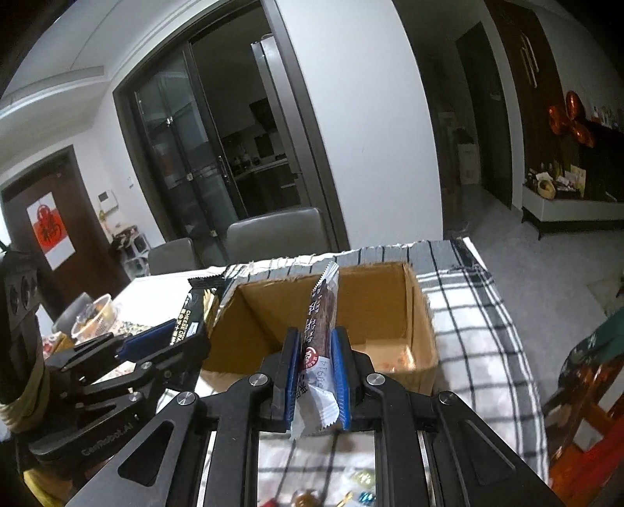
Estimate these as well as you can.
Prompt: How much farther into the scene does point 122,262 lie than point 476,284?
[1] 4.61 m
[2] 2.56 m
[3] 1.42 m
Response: 3

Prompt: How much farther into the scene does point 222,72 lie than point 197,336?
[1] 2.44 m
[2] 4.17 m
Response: 1

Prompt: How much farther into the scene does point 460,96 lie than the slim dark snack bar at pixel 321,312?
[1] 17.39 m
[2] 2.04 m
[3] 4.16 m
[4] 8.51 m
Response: 2

